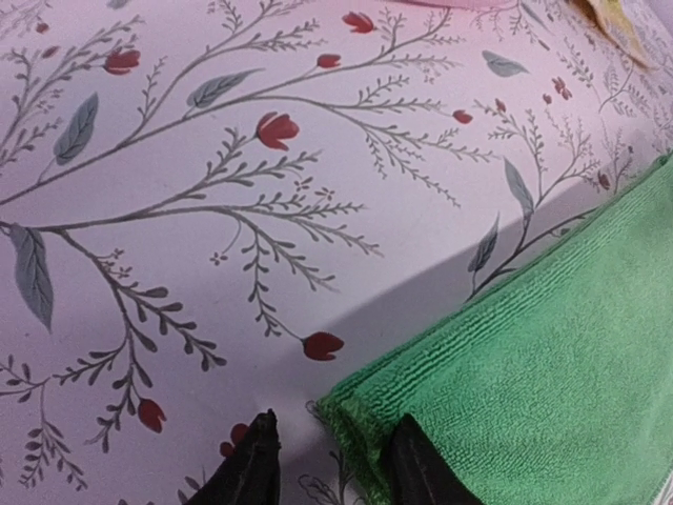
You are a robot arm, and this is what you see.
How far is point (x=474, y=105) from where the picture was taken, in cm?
The camera is 14.5 centimetres from point (x=474, y=105).
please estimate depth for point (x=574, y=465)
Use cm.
I'd estimate 9.5 centimetres.
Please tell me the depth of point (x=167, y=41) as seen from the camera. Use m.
The depth is 0.121 metres.
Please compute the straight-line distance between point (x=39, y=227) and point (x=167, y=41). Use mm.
About 89 millimetres, straight-line.
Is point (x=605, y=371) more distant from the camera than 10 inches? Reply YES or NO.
NO
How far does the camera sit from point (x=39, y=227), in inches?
Looks like 3.7 inches.
